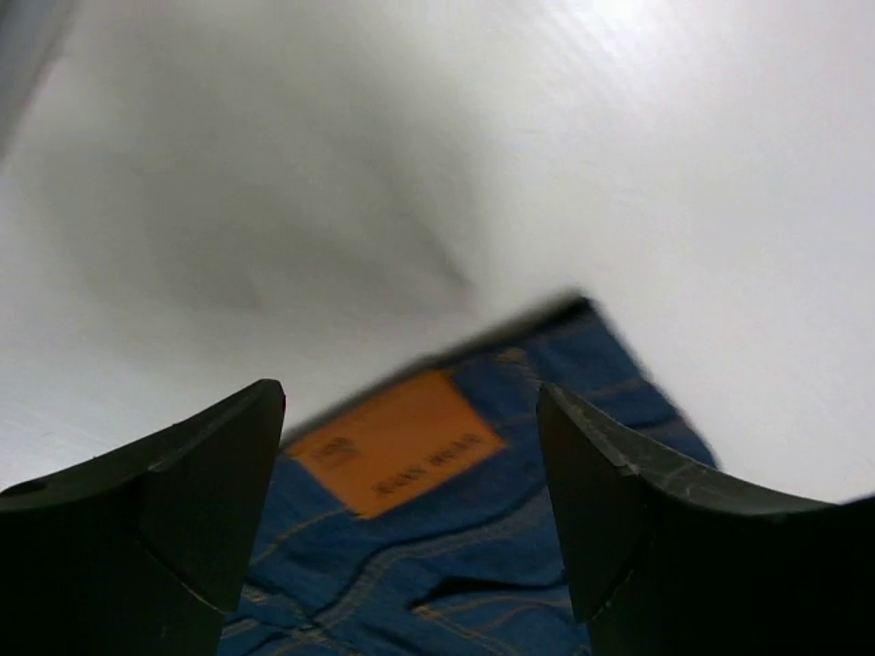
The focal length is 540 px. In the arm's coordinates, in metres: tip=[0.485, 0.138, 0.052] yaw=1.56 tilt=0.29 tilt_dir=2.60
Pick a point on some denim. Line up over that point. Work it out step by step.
Denim: pixel (457, 573)
Spot straight below the gripper: (394, 312)
Error right in the picture: about 0.024 m
Error up in the picture: about -0.148 m
Picture right, in the arm's axes = (cos(yaw), sin(yaw)) = (cos(1.56), sin(1.56)) = (0.011, 1.000)
Picture up, in the arm's axes = (-sin(yaw), cos(yaw)) = (-1.000, 0.011)
Move = error right * picture right + error up * picture up = 0.024 * (0.011, 1.000) + (-0.148) * (-1.000, 0.011) = (0.148, 0.022) m
Target = tip + move = (0.485, 0.138) + (0.148, 0.022) = (0.633, 0.160) m
Distance to move = sqrt(0.148^2 + 0.022^2) = 0.150 m
Lined up to begin with (within 0.02 m)? 0.150 >= 0.02, so no
